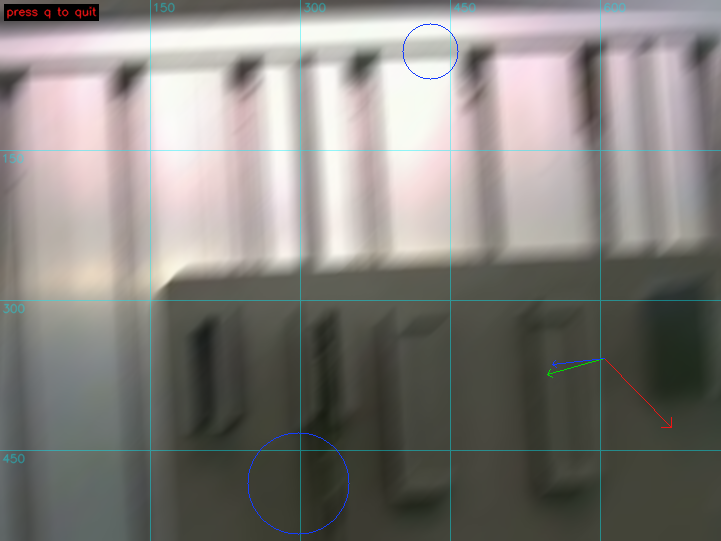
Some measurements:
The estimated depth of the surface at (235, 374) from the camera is 26 cm.
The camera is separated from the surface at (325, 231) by 28 cm.
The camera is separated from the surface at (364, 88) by 29 cm.
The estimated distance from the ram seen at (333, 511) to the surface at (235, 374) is 5 cm.
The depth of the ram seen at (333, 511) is 25 cm.
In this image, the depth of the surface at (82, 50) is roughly 28 cm.
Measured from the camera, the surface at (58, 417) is 26 cm away.
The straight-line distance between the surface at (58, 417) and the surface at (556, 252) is 18 cm.
